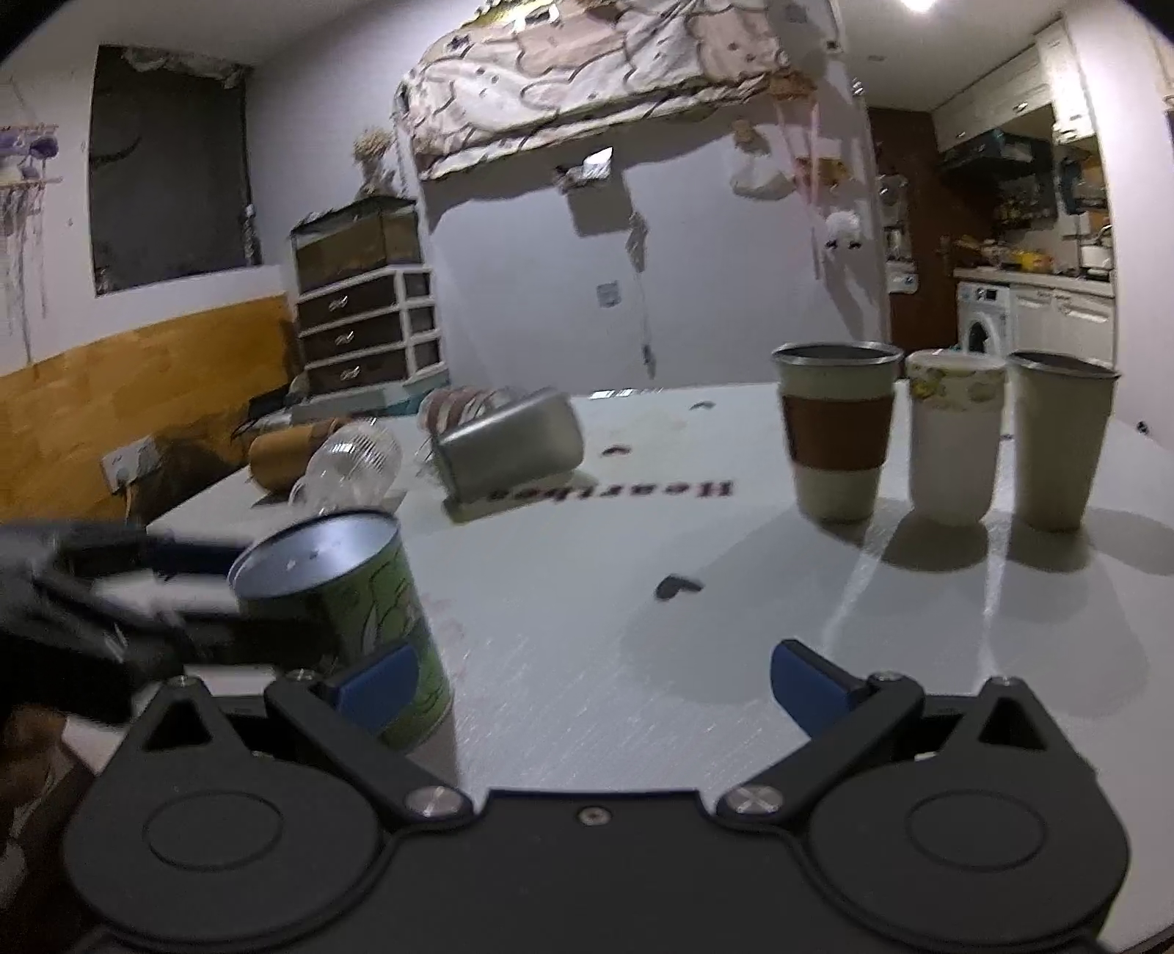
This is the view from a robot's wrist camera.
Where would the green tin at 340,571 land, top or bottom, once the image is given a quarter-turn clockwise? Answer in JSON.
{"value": "top"}
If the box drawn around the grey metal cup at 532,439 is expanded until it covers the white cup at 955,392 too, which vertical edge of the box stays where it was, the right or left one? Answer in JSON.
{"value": "left"}
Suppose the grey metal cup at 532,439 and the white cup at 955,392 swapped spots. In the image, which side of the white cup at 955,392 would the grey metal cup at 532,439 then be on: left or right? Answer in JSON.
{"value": "right"}
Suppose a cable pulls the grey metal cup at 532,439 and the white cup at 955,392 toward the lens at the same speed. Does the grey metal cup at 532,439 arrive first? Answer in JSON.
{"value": "no"}
